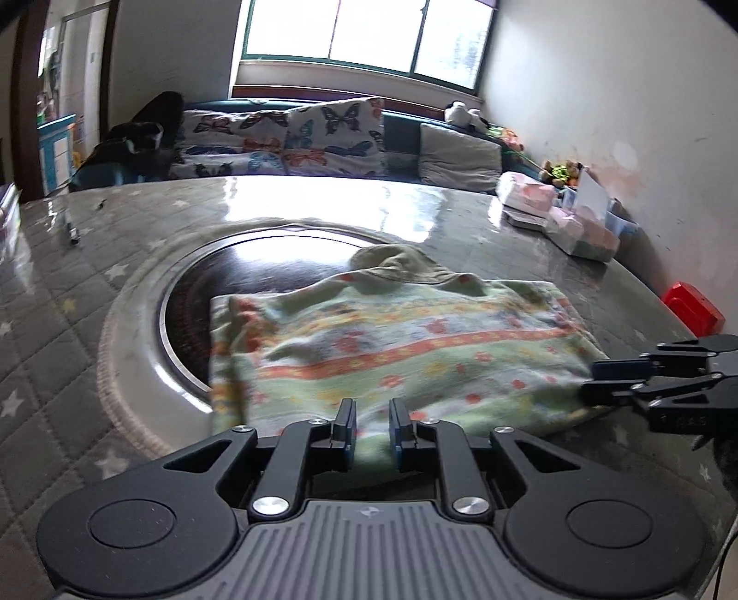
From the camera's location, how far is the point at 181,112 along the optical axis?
1327 mm

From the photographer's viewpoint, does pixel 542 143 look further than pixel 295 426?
Yes

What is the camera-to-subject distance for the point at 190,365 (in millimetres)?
198

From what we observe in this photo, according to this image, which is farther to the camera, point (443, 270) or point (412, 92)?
point (412, 92)

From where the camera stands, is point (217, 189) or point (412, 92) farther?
point (412, 92)

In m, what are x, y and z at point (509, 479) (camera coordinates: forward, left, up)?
(0.071, -0.033, -0.037)

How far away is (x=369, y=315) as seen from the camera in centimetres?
24.1

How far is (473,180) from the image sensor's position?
1.896 m

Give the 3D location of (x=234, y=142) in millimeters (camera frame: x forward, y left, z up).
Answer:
(1497, 711, 943)

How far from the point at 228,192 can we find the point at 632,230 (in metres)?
1.909

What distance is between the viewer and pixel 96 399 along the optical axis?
0.154 metres

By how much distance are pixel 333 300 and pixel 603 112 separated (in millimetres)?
2324

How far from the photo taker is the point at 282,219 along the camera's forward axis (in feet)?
1.255

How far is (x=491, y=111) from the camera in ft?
8.034

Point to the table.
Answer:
(69, 323)

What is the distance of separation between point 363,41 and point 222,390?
298.9 cm

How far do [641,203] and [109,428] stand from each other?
221.1 cm

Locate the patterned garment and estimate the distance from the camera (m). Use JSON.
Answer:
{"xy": [392, 342], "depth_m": 0.223}

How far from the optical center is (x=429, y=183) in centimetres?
187.8
